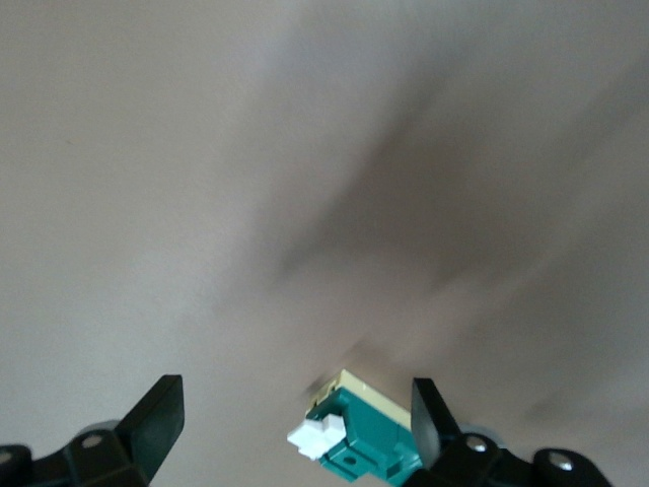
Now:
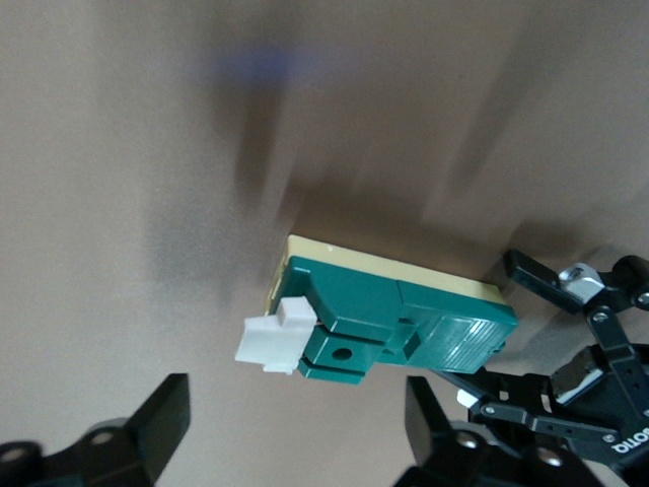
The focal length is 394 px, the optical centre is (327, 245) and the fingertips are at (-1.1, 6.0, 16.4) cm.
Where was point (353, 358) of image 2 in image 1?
[355, 465]
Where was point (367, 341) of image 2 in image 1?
[368, 459]
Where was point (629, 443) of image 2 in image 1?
out of view
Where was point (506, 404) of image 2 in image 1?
out of view
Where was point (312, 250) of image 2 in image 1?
[354, 385]
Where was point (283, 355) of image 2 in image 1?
[315, 447]
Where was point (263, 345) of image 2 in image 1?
[307, 437]
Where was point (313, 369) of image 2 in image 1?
[328, 463]
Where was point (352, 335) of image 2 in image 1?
[361, 452]
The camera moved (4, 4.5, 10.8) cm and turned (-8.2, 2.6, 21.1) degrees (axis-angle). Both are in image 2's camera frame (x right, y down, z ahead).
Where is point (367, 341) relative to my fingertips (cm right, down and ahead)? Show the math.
Match in image 1: (368, 459)
Lens distortion: small
Without the rotation = (368, 459) rotated by (8.2, -2.6, -21.1) degrees = (408, 367)
Shift in x = 408 - 367 = 41 px
Pixels from centre = 408 - 327 = 81 px
Depth = (focal length · move right - pixels from centre · move ahead) / shift = (394 · 4 - 81 · 10.8) / 41 = (1576 - 874.8) / 41 = 701.2 / 41 = 17.1 cm
Right of the camera = (x - centre x) · depth / focal length = (367 - 327) · 17.1 / 394 = 1.7 cm
Down from the camera = (y - centre y) · depth / focal length = (341 - 245) · 17.1 / 394 = 4.2 cm
From the fingertips = (right, down, depth) - fingertips = (1.7, 4.2, 17.1) - (-1.1, 6.0, 16.4) = (2.8, -1.8, 0.7) cm
Is that point where the fingertips would close? maybe
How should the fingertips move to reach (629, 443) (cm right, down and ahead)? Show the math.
Match in image 1: out of view, so can't triangulate
Estimated depth ≈ 20.0 cm
Right of the camera ≈ 15.5 cm
Down from the camera ≈ 10.2 cm
From the fingertips = (right, down, depth) - fingertips = (15.5, 10.2, 20.0) - (-1.1, 6.0, 16.4) = (16.6, 4.2, 3.6) cm
Is that point where the fingertips would close? no
